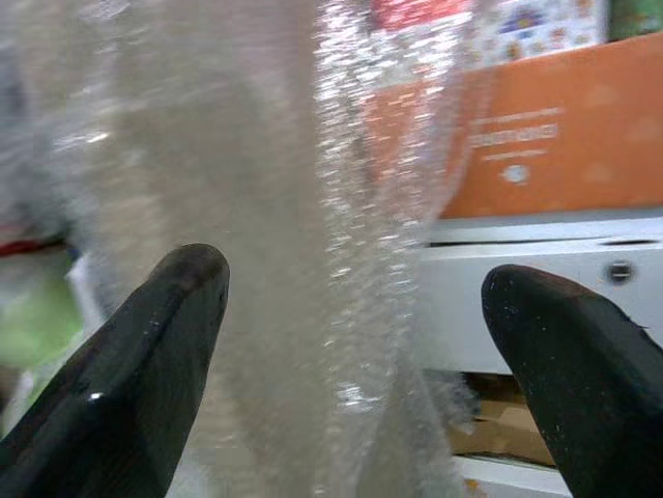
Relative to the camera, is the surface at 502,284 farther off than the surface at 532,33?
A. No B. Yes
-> A. No
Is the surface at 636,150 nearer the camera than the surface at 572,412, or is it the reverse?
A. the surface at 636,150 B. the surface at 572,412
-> B. the surface at 572,412
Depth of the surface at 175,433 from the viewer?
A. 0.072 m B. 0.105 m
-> A. 0.072 m
